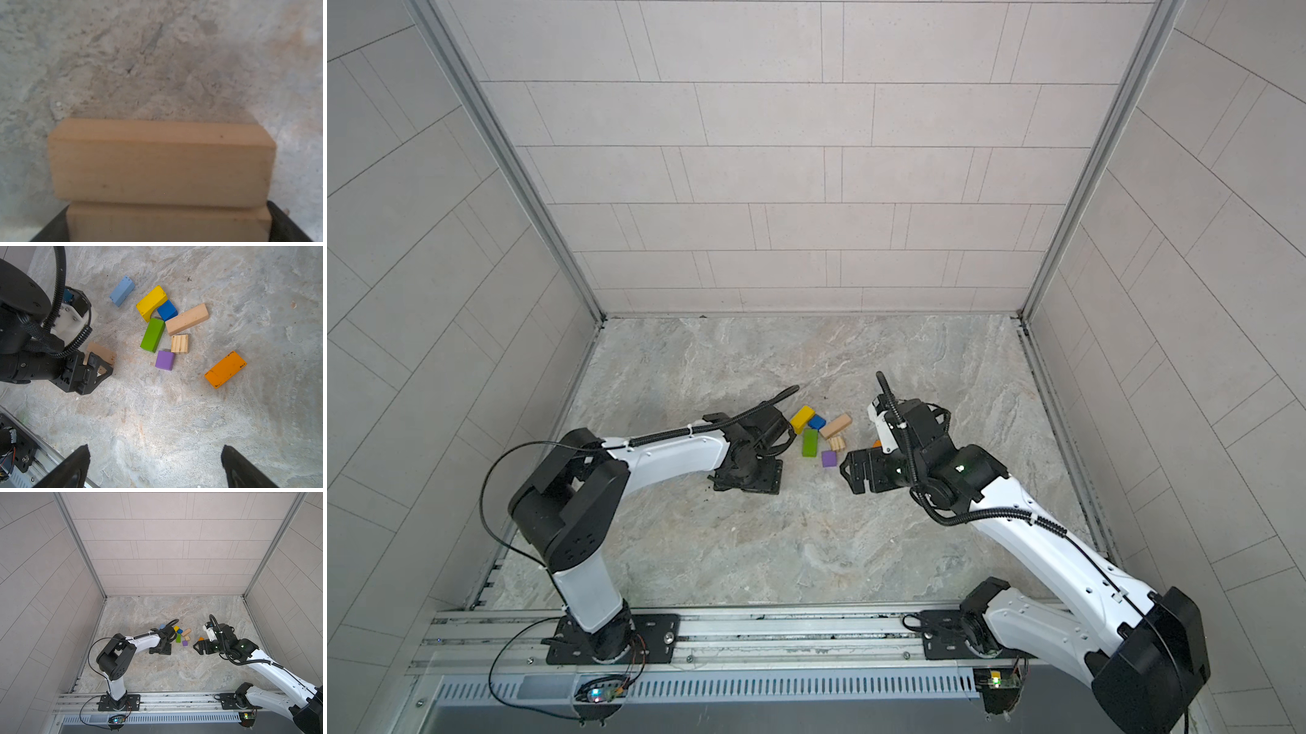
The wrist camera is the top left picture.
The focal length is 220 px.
range to the tan bar at (169, 239) from gripper tips - 1.7 centimeters.
